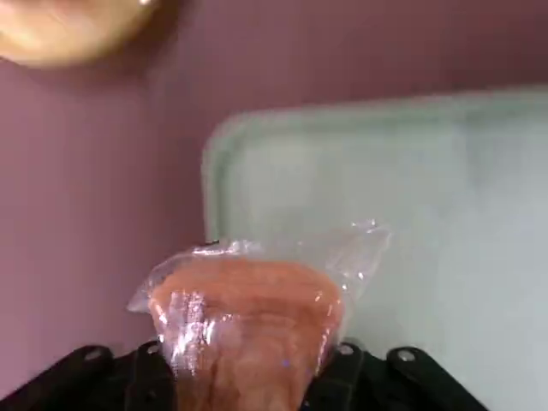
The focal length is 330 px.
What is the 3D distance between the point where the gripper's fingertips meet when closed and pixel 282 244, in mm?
75

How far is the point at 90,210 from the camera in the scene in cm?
24.9

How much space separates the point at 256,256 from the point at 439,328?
0.128 m

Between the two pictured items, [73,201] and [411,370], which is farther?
[73,201]

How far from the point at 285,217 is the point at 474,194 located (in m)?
0.120

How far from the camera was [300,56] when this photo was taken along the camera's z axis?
0.718ft

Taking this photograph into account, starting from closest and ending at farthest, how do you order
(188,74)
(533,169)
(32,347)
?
(533,169)
(188,74)
(32,347)

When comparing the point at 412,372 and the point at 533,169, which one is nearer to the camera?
the point at 412,372

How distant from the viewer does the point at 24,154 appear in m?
0.256

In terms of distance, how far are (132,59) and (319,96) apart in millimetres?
138

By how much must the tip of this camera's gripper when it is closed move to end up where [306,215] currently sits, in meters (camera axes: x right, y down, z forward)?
(0.029, -0.047, 0.065)

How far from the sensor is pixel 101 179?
24.6 centimetres

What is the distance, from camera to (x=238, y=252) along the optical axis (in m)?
0.228

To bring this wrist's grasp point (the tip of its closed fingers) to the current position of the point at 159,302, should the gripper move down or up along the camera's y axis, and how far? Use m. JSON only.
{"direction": "up", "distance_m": 0.018}

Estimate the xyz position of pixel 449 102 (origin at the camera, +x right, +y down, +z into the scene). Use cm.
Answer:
(10.8, -6.7, 20.5)

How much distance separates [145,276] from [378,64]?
0.714 feet

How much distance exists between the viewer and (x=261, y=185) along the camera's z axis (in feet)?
0.734

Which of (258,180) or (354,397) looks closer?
(354,397)

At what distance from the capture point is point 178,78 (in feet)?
0.764

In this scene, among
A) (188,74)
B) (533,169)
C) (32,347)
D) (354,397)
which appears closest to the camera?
(354,397)

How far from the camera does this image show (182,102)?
9.18 inches

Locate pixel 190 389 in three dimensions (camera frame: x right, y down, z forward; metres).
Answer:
(-0.026, 0.055, 0.101)

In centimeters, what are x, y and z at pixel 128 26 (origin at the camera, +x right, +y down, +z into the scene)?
(-10.1, -12.6, 22.6)

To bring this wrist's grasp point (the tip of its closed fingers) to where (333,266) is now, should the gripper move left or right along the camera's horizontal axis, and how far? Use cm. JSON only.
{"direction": "right", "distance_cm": 4.7}

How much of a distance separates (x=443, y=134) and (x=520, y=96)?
0.049 metres

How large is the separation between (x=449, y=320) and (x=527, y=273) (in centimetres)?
5.5

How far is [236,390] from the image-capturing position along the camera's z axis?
9.9 cm
